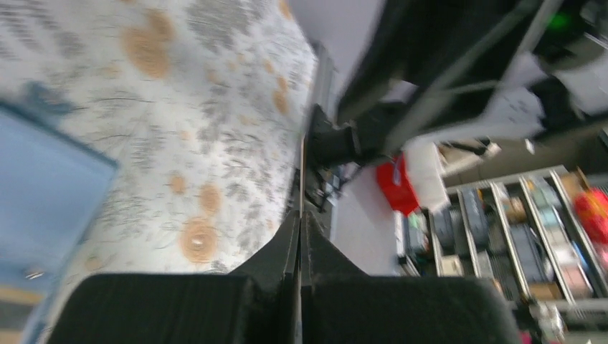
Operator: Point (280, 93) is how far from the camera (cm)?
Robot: 48.3
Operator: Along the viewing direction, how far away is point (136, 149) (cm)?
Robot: 24.4
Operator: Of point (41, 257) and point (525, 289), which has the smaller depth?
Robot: point (41, 257)
